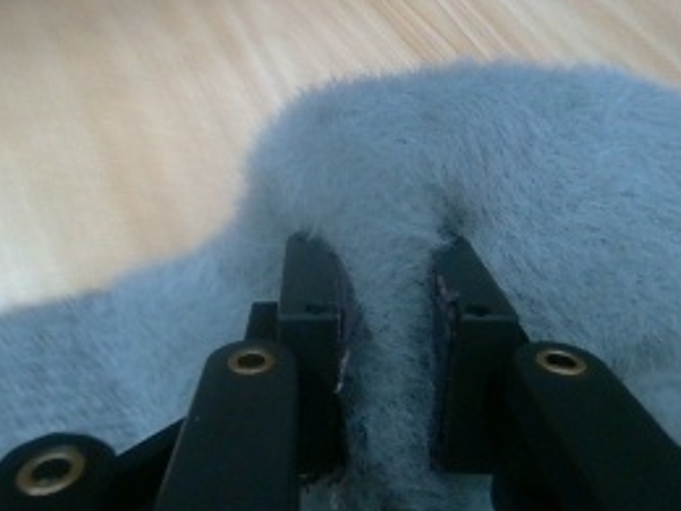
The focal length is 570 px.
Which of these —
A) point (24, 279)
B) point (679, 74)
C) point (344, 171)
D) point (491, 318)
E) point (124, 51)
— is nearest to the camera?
point (491, 318)

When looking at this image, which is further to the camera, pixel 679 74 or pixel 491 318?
pixel 679 74

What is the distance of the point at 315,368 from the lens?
0.07 m

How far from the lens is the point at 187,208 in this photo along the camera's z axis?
0.551 ft

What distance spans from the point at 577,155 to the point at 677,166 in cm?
1.7

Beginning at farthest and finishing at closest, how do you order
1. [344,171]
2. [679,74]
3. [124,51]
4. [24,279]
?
[679,74] > [124,51] > [24,279] > [344,171]

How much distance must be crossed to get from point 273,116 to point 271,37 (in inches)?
1.41

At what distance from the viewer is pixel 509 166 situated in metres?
0.10

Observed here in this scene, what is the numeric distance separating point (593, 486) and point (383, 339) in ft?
0.14

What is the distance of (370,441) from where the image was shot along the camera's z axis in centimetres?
8.2

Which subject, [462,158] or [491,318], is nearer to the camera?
[491,318]

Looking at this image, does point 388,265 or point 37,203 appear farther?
point 37,203

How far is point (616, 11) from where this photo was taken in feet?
0.77

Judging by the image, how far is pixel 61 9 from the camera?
0.645ft

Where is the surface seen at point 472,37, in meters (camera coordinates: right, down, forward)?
(0.050, -0.082, 0.216)

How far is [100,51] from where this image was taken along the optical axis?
0.19 meters

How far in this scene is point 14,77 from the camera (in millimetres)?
181

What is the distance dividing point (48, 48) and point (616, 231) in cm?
18.4

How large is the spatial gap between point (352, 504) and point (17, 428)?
5.8cm

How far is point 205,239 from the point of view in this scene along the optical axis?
164 mm

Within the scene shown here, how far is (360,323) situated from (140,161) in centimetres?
11.4

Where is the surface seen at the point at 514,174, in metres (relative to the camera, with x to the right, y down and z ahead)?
(0.031, -0.015, 0.104)

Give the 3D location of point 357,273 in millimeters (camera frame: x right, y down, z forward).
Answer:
(3, 3, 90)
